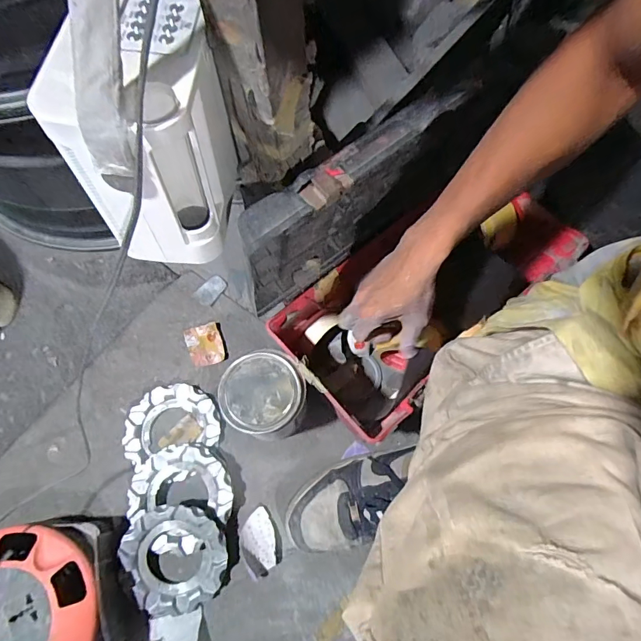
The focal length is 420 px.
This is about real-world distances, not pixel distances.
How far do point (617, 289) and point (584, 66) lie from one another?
17.1 cm

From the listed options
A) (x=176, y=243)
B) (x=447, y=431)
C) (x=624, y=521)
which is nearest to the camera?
(x=624, y=521)

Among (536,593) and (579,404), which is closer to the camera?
(536,593)

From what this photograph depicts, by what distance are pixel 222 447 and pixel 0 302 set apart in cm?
40.8

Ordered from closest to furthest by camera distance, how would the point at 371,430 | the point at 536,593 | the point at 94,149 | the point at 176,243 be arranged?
the point at 536,593, the point at 94,149, the point at 176,243, the point at 371,430

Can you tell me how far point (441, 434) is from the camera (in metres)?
0.33

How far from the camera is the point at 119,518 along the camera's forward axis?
1.883 feet

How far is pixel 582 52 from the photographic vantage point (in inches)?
12.47

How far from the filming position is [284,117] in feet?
1.14

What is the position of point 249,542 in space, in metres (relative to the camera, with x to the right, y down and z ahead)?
(-0.096, 0.301, 0.568)

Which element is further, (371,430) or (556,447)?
(371,430)

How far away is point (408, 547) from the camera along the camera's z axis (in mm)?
246

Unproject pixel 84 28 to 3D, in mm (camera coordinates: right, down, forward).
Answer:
(-128, -158, 228)

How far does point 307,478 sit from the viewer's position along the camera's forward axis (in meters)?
0.60

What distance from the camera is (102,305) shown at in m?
0.68

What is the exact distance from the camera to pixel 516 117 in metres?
0.36

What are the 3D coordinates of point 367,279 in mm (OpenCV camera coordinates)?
(54, -47, 484)

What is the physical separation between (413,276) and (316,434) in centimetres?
30.5

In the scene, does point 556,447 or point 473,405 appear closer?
point 556,447

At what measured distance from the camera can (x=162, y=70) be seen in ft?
0.90

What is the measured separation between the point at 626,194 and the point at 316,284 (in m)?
0.40

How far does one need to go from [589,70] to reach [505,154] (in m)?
0.08

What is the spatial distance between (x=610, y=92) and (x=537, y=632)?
14.55 inches
